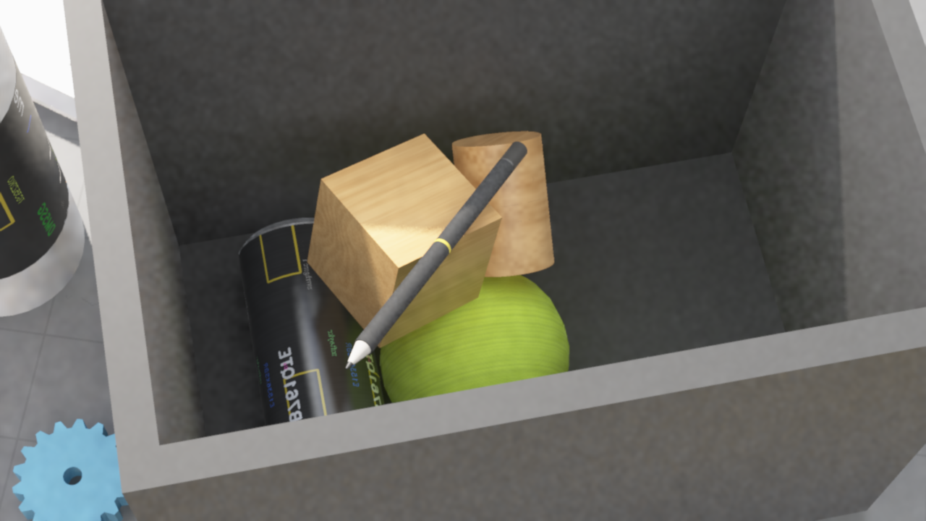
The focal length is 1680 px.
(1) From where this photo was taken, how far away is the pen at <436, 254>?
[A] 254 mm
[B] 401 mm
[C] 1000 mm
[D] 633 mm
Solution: D
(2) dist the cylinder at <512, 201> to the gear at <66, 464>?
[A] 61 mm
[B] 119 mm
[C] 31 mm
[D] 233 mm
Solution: D
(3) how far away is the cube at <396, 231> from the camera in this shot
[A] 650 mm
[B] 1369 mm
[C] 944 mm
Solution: A
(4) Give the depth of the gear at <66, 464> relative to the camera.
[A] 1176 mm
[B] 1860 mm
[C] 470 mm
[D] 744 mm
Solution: D
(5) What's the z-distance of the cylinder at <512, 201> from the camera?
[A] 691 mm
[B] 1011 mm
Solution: A
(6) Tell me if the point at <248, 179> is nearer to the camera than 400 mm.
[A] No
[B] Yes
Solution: A
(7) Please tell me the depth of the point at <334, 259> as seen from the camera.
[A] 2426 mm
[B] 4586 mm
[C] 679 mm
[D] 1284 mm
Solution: C
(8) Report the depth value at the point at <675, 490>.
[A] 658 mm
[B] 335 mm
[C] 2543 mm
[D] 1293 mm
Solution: A
